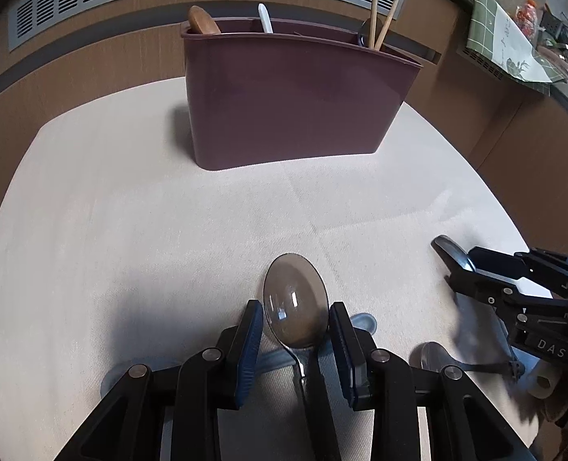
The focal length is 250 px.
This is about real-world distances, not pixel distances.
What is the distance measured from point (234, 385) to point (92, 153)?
0.238 m

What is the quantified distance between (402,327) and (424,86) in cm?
51.1

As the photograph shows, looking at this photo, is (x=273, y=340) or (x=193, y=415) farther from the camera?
(x=273, y=340)

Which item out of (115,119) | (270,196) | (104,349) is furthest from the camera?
(115,119)

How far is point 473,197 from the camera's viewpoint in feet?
0.761

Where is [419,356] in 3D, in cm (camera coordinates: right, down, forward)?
(8.2, 7.5, 12.0)

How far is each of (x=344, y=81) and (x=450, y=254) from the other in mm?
152

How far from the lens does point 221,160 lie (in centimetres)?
17.7

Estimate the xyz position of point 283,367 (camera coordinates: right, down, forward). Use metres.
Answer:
(-0.001, 0.068, 0.110)

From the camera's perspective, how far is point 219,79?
122mm

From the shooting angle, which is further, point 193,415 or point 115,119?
point 115,119

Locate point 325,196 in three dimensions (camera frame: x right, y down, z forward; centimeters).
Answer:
(3.1, -2.6, 18.4)

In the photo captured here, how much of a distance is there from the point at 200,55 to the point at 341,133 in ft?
0.428

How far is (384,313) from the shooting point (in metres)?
0.134

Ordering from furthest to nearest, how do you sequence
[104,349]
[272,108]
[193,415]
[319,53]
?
[272,108]
[319,53]
[104,349]
[193,415]

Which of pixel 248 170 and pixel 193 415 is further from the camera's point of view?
pixel 248 170

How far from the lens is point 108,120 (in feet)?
0.687

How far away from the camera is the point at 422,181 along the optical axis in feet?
0.732

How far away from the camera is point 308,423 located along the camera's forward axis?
0.306ft

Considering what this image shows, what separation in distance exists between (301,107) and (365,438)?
0.683ft

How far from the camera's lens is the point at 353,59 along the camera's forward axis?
0.439 ft

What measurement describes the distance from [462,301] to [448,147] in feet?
0.819

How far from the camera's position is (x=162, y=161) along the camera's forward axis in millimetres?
181
